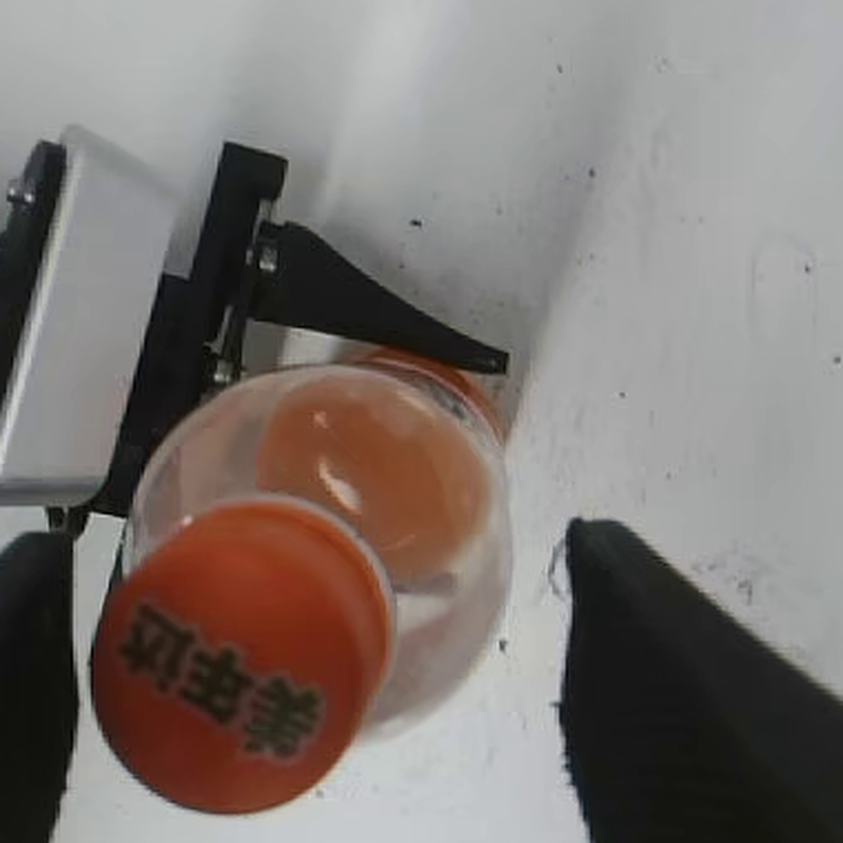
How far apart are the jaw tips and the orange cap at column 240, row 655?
1.1 cm
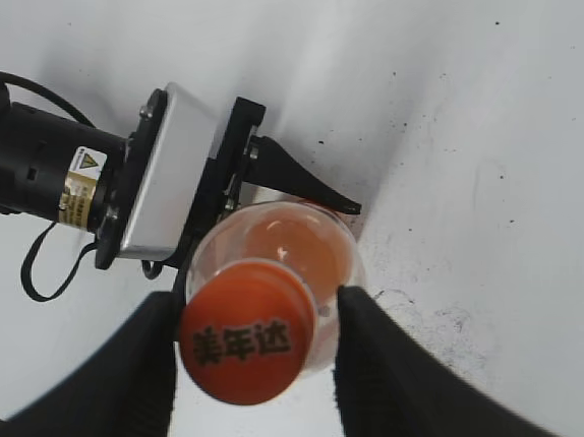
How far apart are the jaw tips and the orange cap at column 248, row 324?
1.1 cm
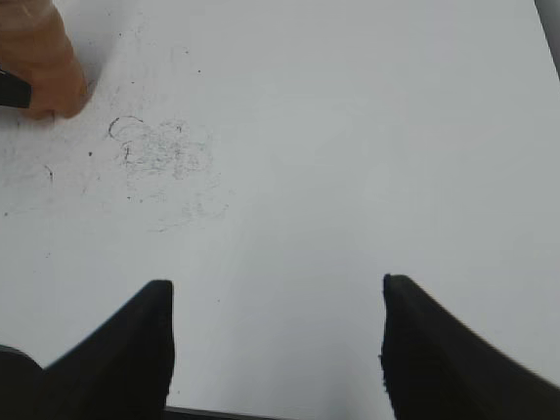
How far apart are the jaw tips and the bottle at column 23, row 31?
32.0 cm
